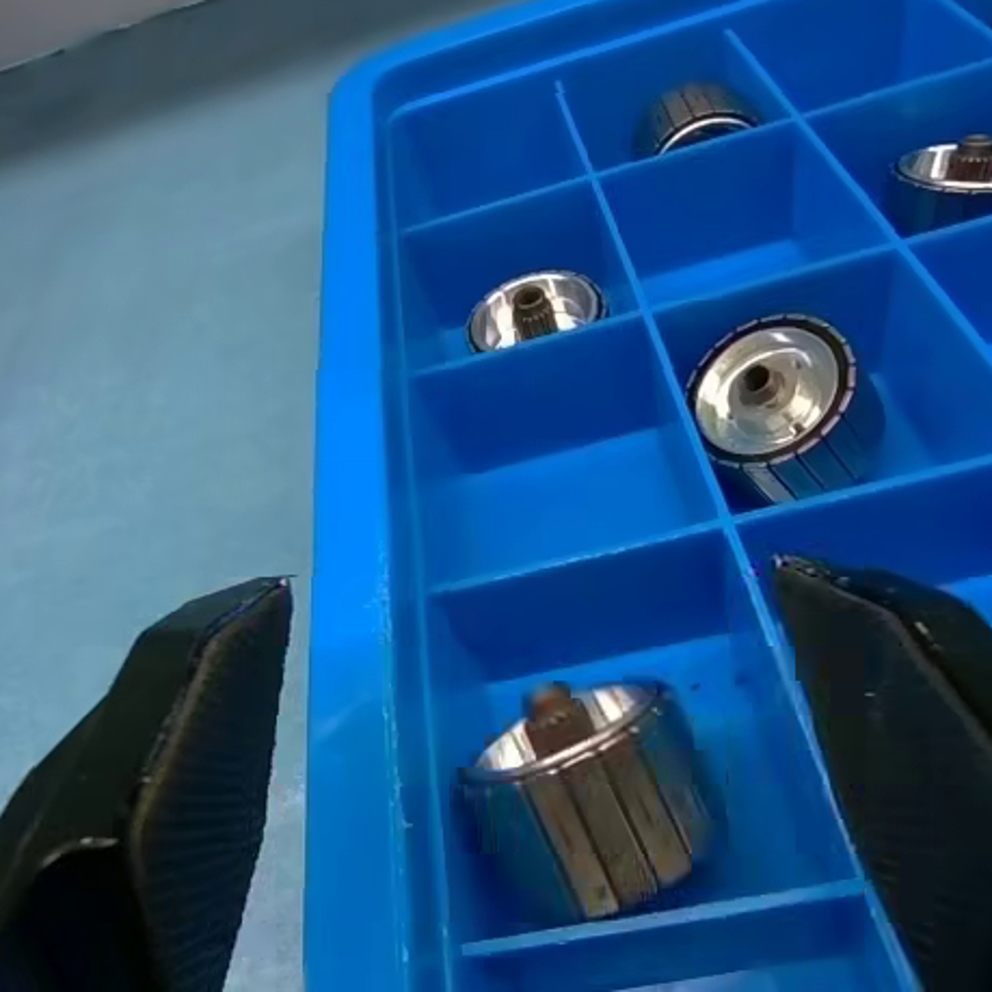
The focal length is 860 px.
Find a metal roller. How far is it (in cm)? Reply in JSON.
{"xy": [586, 807], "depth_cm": 12.6}
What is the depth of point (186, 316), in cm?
31.2
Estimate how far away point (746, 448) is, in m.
0.17
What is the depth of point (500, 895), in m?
0.13
